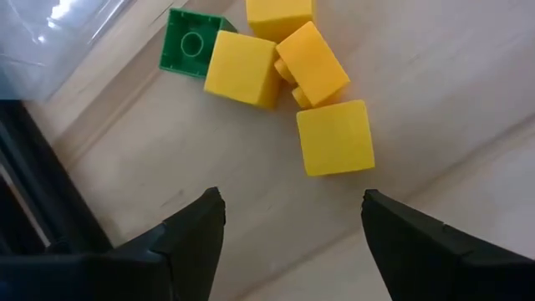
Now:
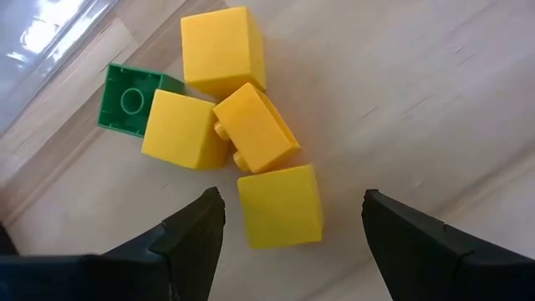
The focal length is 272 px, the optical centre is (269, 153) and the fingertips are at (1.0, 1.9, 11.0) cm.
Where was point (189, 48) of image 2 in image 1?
out of view
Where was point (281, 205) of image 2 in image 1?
[337, 136]
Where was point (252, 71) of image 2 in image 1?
[312, 11]
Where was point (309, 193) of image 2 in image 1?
[362, 125]
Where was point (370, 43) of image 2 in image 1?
out of view
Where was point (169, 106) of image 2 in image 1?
[231, 46]
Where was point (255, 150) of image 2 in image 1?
[315, 86]
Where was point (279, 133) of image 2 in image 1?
[338, 67]
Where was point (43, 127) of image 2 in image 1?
[98, 77]
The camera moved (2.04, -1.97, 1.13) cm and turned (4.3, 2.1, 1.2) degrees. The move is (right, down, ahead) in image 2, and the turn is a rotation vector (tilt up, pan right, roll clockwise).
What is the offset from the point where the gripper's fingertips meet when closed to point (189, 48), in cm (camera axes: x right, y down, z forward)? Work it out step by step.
Match in image 1: out of view, so can't triangulate
Depth ≈ 11.5 cm
Right of the camera = (x - centre x) × depth / focal length = (189 - 269) × 11.5 / 272 = -3.4 cm
Down from the camera = (y - centre y) × depth / focal length = (48 - 153) × 11.5 / 272 = -4.4 cm
Offset = (right, down, depth) - fingertips = (-3.4, -4.4, 11.5) - (1.0, 1.9, 11.0) = (-4.4, -6.3, 0.5) cm
Between the fingers? no
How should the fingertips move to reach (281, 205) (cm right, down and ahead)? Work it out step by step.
Match in image 1: (337, 136)
Lens distortion: small
Corrected for the turn = (337, 136) rotated by (-4.3, -2.1, -1.2) degrees = (326, 155)
Shift in y = 155 - 205 = -50 px
Pixels from centre = 155 - 153 = 2 px
Depth = (focal length × move down - pixels from centre × move ahead) / shift = (272 × (-1.97) - 2 × 1.13) / (-50) = (-535.84 - 2.26) / (-50) = -538.1 / (-50) = 10.8 cm
Right of the camera = (x - centre x) × depth / focal length = (281 - 269) × 10.8 / 272 = 0.5 cm
Down from the camera = (y - centre y) × depth / focal length = (205 - 153) × 10.8 / 272 = 2.1 cm
Offset = (right, down, depth) - fingertips = (0.5, 2.1, 10.8) - (1.0, 1.9, 11.0) = (-0.5, 0.2, -0.2) cm
Between the fingers? yes
